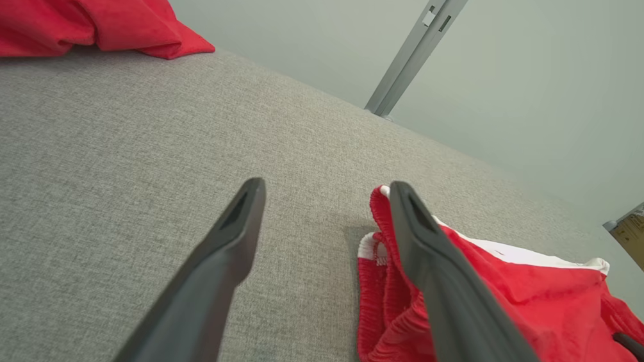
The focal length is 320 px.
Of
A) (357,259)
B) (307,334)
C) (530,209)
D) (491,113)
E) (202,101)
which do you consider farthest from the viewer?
(491,113)

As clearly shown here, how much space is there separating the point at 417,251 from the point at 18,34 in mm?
275

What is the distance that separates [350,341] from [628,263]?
538 mm

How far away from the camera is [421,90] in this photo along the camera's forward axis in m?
0.722

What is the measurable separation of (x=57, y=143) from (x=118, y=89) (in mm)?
70

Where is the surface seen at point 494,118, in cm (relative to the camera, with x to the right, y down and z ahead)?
(42.6, -15.5, 76.7)

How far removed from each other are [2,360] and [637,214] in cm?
145.2

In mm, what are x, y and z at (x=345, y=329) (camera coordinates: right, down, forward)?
(14, 86, 181)

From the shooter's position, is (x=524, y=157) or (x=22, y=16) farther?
(x=524, y=157)

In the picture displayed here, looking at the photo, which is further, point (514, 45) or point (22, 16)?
point (514, 45)

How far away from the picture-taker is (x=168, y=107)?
9.41 inches

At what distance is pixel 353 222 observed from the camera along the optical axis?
0.794 ft

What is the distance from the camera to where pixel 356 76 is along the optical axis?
680 millimetres

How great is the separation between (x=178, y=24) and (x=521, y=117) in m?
0.782

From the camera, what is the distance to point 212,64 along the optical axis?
0.320 metres

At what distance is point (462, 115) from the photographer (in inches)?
30.02

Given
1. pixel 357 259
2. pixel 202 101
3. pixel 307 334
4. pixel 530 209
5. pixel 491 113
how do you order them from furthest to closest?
1. pixel 491 113
2. pixel 530 209
3. pixel 202 101
4. pixel 357 259
5. pixel 307 334

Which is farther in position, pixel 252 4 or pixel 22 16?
pixel 252 4

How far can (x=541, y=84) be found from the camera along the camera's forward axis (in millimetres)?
706

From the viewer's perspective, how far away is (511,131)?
31.12 inches

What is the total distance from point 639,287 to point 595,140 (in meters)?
0.553

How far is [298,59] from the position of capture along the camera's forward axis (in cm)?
64.3

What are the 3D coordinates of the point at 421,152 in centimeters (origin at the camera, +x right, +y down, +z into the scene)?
(12.5, -3.5, 39.2)
